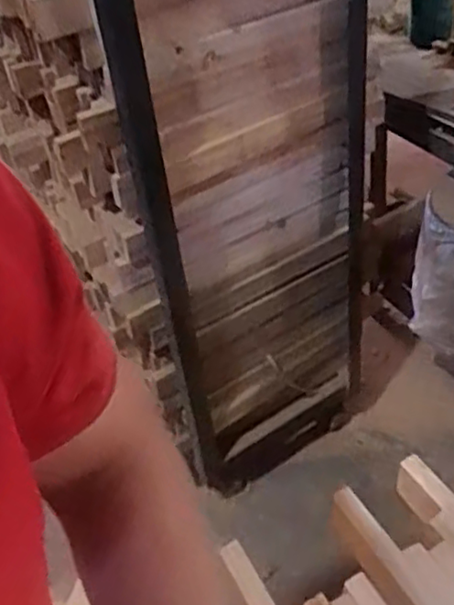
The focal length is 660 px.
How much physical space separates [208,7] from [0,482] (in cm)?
75.0

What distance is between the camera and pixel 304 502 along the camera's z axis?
1.570m

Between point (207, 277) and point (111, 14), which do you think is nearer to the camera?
point (111, 14)

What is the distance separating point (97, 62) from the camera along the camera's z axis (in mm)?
843

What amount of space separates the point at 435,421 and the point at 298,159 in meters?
0.893

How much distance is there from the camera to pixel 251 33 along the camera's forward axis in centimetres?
92.5

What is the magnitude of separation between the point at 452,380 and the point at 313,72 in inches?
42.45

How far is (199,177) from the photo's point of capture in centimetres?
100.4

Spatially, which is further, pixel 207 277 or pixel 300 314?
pixel 300 314

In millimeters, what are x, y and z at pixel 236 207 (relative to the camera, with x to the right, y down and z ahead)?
(16, -158, 1091)

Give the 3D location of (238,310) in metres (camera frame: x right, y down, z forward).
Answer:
(0.022, 0.015, 1.274)

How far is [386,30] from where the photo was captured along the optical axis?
5.509 ft

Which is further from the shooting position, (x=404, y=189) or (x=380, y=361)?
(x=404, y=189)

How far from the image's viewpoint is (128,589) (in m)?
0.390

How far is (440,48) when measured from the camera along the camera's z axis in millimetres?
1569

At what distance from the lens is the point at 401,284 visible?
5.860ft

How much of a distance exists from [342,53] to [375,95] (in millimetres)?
114

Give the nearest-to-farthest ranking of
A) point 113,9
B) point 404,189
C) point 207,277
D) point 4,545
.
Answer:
point 4,545, point 113,9, point 207,277, point 404,189

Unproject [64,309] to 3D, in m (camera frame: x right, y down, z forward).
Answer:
(-0.072, 0.003, 0.297)

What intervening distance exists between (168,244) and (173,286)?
79 mm

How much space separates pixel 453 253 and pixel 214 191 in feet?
1.796

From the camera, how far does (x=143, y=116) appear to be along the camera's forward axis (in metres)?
0.896

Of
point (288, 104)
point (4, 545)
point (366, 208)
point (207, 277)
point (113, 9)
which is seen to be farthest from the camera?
point (366, 208)
